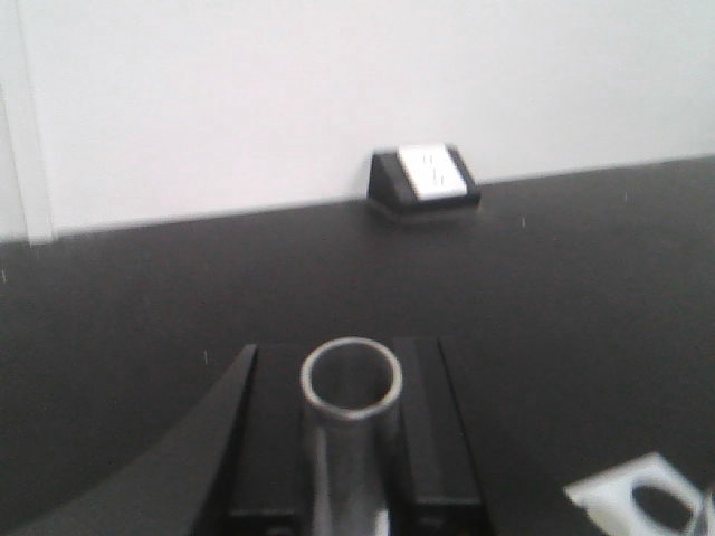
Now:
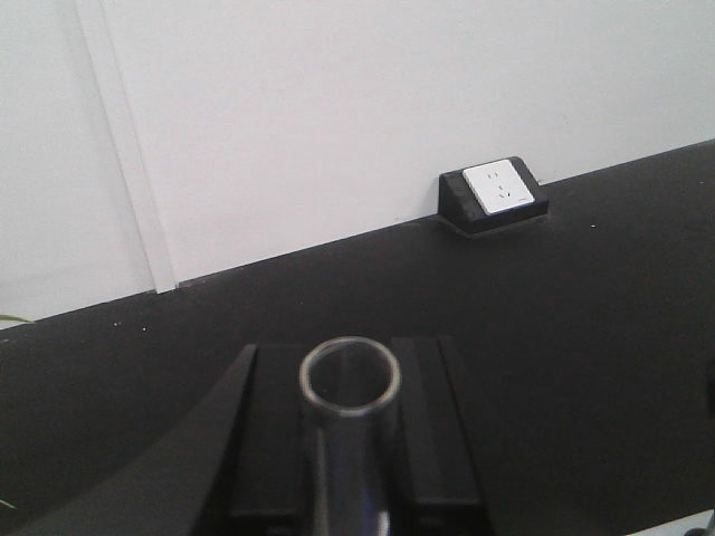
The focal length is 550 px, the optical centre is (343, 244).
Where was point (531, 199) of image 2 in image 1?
[464, 190]
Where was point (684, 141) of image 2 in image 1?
[607, 159]
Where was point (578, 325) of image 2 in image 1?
[510, 310]
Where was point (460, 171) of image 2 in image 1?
[395, 151]
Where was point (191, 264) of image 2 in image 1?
[76, 213]
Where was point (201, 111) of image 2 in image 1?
[107, 26]
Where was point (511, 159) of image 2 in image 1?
[446, 145]
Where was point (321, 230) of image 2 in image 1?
[237, 196]
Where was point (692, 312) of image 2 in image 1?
[623, 306]
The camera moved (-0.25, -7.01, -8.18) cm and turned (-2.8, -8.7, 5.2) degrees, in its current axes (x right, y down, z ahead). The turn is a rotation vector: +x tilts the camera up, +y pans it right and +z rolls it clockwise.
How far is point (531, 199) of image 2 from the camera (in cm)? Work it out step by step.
Match in image 1: (464, 190)
Lens distortion: small
Corrected for the turn = (464, 190) rotated by (2.8, 8.7, -5.2) degrees = (549, 144)
Disparity in y = 144 - 199 = -55 px
Pixels from centre = 144 - 244 = -100 px
Depth = (focal length * move down - pixels from centre * move ahead) / disparity = (550 * (-7.01) - (-100) * (-8.18)) / (-55) = (-3855.5 - 818) / (-55) = -4673.5 / (-55) = 85.0 cm
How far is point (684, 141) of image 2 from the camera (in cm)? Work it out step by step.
Match in image 1: (607, 159)
Lens distortion: small
Corrected for the turn = (607, 159) rotated by (2.8, 8.7, -5.2) degrees = (711, 92)
Disparity in y = 92 - 141 = -49 px
Pixels from centre = 92 - 244 = -152 px
Depth = (focal length * move down - pixels from centre * move ahead) / disparity = (550 * (-7.01) - (-152) * (-8.18)) / (-49) = (-3855.5 - 1243.36) / (-49) = -5098.86 / (-49) = 104.1 cm
